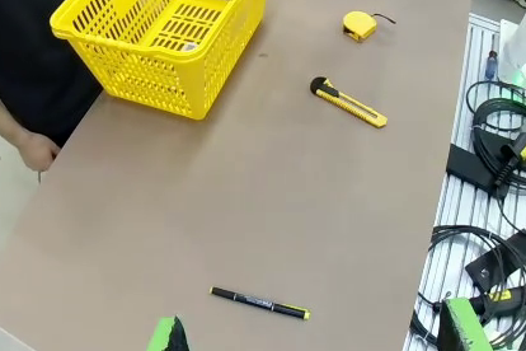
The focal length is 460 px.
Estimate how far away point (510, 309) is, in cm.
69.4
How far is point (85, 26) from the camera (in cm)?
65.8
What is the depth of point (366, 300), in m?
0.593
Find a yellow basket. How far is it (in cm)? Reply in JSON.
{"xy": [169, 5], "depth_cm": 85.7}
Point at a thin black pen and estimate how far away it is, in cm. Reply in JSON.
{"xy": [261, 304], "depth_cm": 58.5}
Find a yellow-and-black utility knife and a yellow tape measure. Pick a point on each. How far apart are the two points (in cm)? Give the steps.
Yellow-and-black utility knife: pixel (347, 102), depth: about 74.7 cm
Yellow tape measure: pixel (360, 26), depth: about 82.5 cm
Difference in the image plane: about 16.4 cm
Depth difference = 82.5 - 74.7 = 7.8 cm
Straight-line distance = sqrt(difference in the image plane^2 + depth difference^2) = sqrt(16.4^2 + 7.8^2) = 18.2 cm
